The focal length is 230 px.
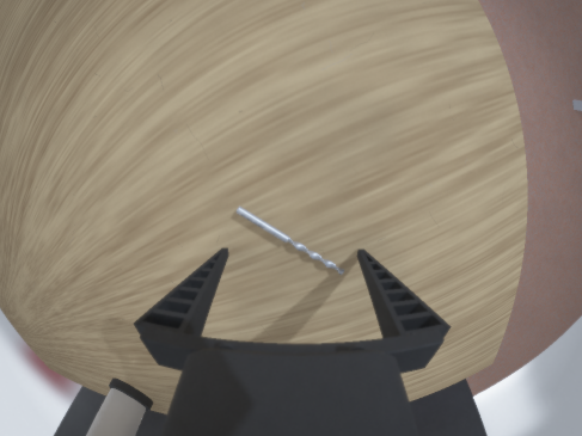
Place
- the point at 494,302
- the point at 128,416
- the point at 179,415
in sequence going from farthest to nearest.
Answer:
1. the point at 128,416
2. the point at 494,302
3. the point at 179,415

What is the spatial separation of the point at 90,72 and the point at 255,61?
10.7 centimetres

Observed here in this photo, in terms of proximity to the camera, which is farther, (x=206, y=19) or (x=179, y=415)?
(x=206, y=19)

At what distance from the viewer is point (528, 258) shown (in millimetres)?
1104

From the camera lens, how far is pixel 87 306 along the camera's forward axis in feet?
0.563

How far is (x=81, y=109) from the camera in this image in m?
0.093

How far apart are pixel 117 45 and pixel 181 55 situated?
48 mm

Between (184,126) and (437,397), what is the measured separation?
600 millimetres

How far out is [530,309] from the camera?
1340 millimetres

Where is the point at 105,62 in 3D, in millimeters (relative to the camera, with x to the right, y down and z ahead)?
(-106, -88, 82)

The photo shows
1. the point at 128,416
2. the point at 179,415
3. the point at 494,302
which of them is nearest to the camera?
the point at 179,415

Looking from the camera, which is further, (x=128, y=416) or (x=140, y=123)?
(x=128, y=416)

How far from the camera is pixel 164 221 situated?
0.391 feet

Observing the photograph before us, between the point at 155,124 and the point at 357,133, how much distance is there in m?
0.098

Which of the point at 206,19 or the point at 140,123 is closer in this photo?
the point at 206,19

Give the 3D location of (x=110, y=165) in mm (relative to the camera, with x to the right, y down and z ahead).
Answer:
(-107, -31, 107)

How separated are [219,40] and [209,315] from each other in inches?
6.53

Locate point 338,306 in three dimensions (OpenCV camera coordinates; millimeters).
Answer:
(30, 55, 135)

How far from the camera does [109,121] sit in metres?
0.096

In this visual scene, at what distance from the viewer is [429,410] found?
30.5 centimetres

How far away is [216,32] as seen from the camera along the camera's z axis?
0.078 meters

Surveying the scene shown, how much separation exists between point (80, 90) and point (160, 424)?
930mm

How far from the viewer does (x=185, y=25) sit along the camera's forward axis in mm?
76
